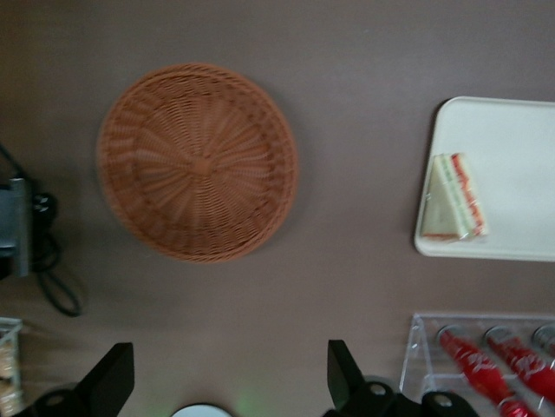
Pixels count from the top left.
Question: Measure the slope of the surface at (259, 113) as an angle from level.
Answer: 58°

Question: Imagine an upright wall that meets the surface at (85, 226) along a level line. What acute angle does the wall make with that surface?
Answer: 90°

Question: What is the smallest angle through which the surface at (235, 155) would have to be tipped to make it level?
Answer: 1°

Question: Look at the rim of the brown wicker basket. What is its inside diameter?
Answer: 10.8 in

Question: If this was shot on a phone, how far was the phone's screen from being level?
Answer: 15°

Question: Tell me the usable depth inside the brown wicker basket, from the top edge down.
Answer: 1.8 in

